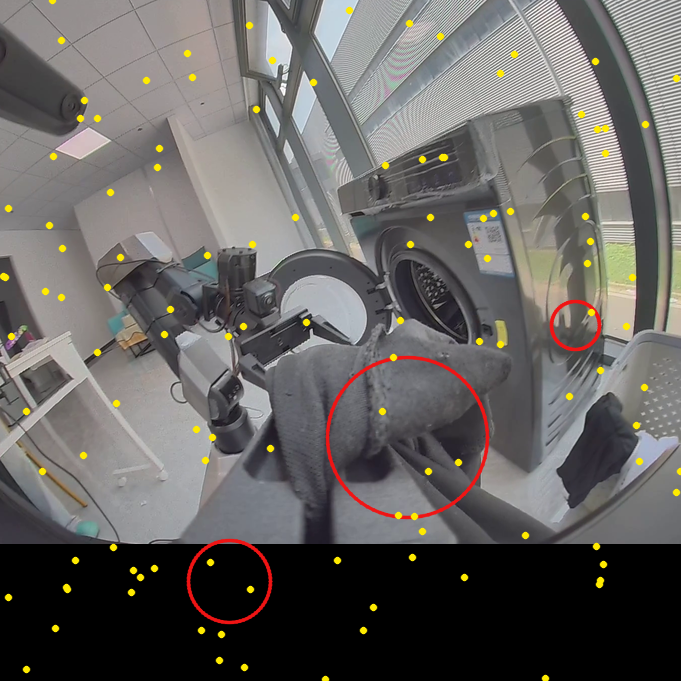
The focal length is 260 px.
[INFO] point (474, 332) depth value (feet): 1.8
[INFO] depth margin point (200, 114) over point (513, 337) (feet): 9.4
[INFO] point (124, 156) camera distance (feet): 10.5
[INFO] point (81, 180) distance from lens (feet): 9.9
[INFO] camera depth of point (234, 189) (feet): 14.0
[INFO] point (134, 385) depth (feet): 7.2
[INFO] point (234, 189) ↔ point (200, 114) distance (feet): 4.7
